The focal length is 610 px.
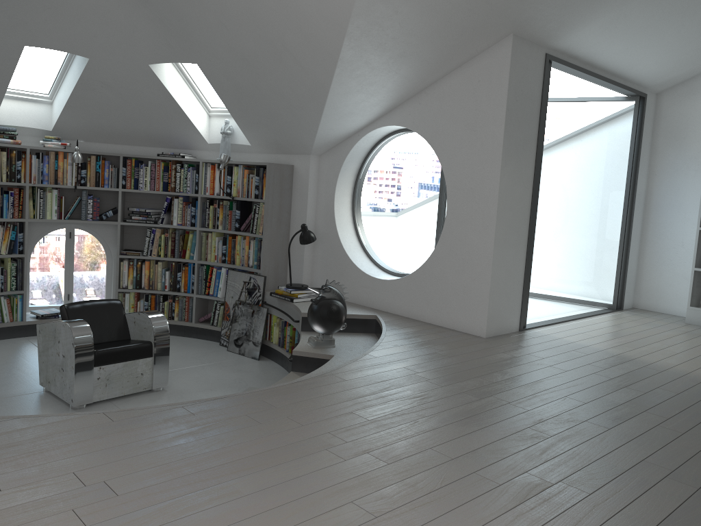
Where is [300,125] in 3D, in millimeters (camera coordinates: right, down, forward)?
(-483, -1158, 5903)

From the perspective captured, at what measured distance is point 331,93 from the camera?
16.8 ft

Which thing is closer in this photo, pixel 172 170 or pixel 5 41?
pixel 5 41

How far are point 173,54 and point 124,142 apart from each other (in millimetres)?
1749

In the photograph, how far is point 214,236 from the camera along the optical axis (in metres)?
6.91

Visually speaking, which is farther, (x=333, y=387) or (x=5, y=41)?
(x=5, y=41)

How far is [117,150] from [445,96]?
4032 millimetres

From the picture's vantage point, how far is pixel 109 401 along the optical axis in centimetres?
489

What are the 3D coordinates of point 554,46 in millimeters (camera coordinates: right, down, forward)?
(1732, -1688, 5160)

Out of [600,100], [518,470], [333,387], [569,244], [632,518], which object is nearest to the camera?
[632,518]

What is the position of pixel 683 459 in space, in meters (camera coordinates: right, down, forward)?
(1.55, 1.00, 2.82)

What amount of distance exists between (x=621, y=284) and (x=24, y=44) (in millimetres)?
6542

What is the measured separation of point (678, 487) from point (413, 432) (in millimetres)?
1137

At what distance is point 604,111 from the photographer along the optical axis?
37.8m

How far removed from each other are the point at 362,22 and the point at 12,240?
14.8 feet

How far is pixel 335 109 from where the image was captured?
546 centimetres

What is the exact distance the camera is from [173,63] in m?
6.32

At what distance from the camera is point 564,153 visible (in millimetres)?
27471

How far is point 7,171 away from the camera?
6.30 meters

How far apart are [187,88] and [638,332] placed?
5.20 metres

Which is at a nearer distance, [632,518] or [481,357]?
[632,518]

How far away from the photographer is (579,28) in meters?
4.95

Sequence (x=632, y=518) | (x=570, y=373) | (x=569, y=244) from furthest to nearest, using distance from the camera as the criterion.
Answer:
(x=569, y=244) → (x=570, y=373) → (x=632, y=518)
